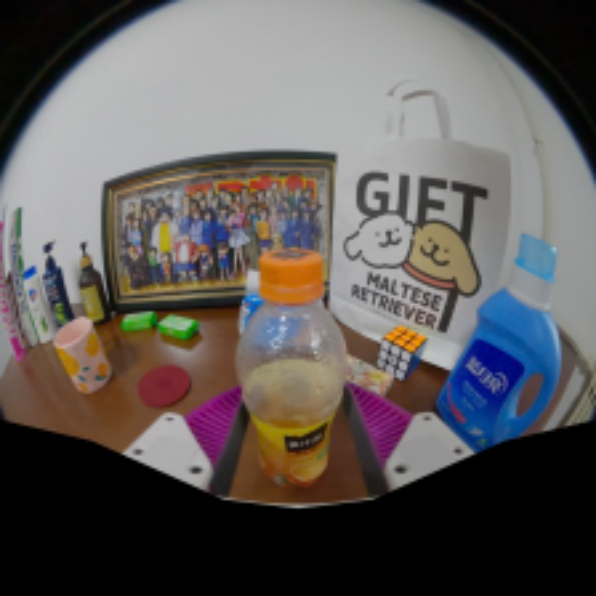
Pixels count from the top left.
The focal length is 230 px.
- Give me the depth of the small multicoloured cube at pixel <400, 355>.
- 30 cm
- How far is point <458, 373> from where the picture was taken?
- 21 cm
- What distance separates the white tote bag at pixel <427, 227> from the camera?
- 29 cm
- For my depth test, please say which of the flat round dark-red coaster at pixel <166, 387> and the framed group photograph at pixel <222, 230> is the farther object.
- The framed group photograph
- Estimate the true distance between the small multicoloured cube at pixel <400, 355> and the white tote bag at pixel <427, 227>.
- 19 cm
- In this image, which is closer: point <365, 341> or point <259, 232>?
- Point <365, 341>
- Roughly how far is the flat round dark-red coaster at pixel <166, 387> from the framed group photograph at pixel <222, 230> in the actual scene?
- 35 cm
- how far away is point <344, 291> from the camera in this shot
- 43 cm
